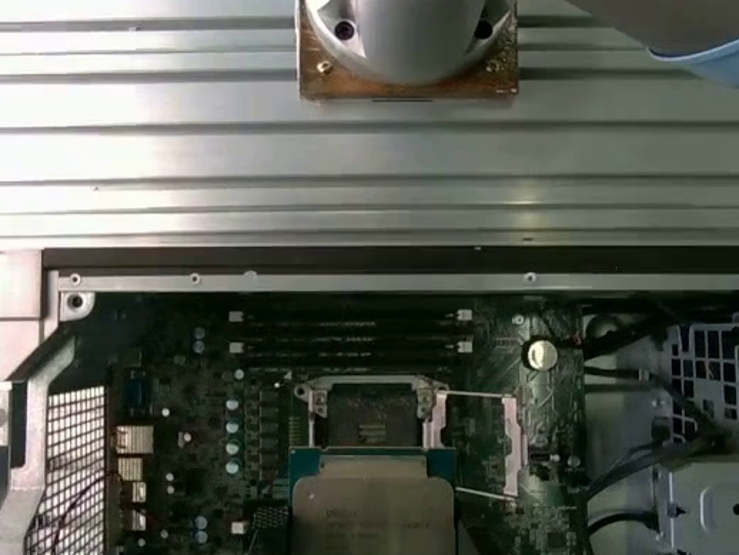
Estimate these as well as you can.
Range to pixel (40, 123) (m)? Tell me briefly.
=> Relative to the camera, pixel (40, 123) sits at a depth of 0.406 m.
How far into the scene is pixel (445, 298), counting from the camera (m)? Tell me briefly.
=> From where the picture was taken, pixel (445, 298) is about 0.381 m away.
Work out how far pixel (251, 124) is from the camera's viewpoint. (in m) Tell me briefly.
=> The camera sees pixel (251, 124) at a depth of 0.415 m.
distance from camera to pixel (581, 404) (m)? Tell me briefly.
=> The depth of pixel (581, 404) is 0.383 m.
